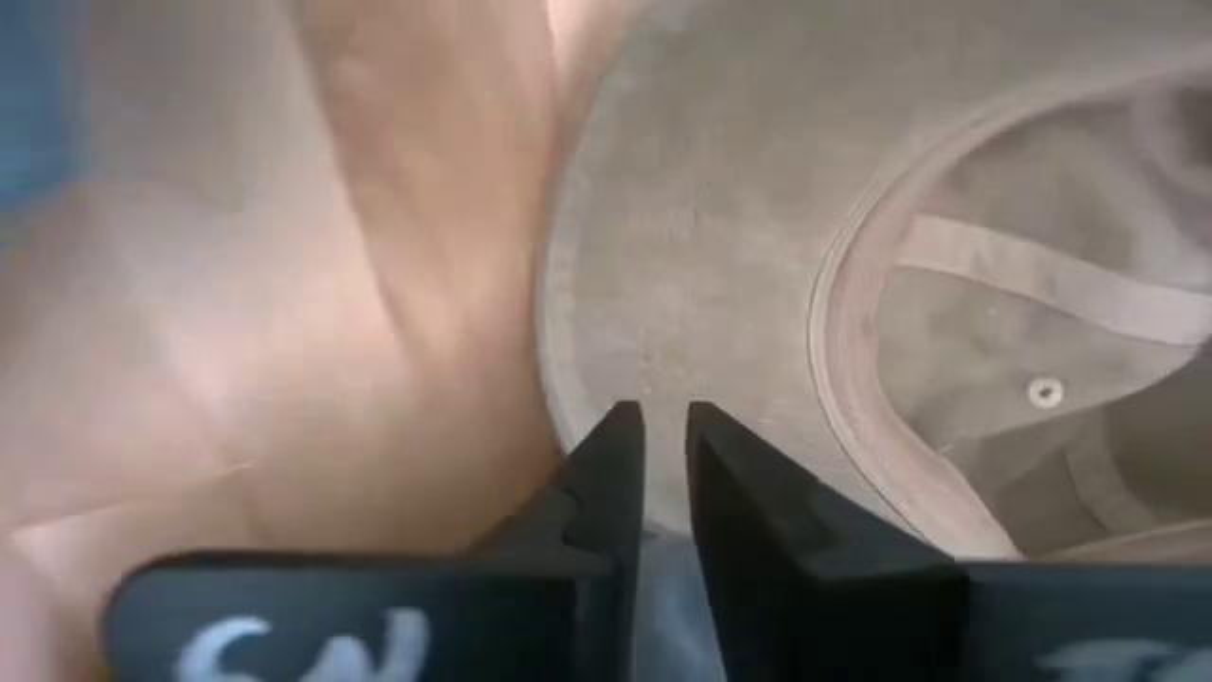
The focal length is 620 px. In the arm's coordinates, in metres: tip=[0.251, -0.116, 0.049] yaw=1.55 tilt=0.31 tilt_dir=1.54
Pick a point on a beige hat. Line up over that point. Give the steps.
Beige hat: at (758, 249)
Going straight down, the gripper lands at: (597, 357)
Offset right in the picture ≈ 0.038 m
Offset up in the picture ≈ 0.025 m
Picture right, in the arm's axes = (cos(yaw), sin(yaw)) = (cos(1.55), sin(1.55)) = (0.021, 1.000)
Picture up, in the arm's axes = (-sin(yaw), cos(yaw)) = (-1.000, 0.021)
Move = offset right × picture right + offset up × picture up = 0.038 × (0.021, 1.000) + 0.025 × (-1.000, 0.021) = (-0.024, 0.039) m
Target = tip + move = (0.251, -0.116) + (-0.024, 0.039) = (0.227, -0.077) m
Length of the move = √((-0.024)² + 0.039²) = 0.046 m
Lined up before the move (within 0.02 m)? 0.046 ≥ 0.02, so no
